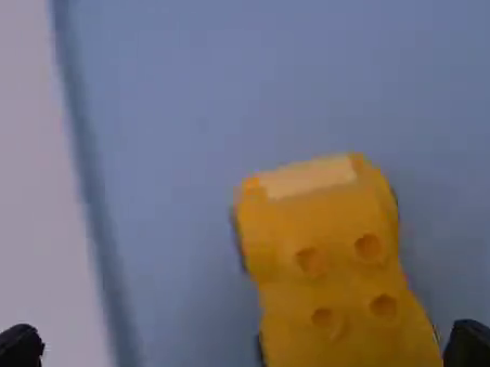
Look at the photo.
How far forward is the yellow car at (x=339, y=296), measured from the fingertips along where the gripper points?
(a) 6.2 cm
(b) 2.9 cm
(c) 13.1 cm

(b)

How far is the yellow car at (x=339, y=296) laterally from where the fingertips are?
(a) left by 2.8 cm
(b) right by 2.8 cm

(b)

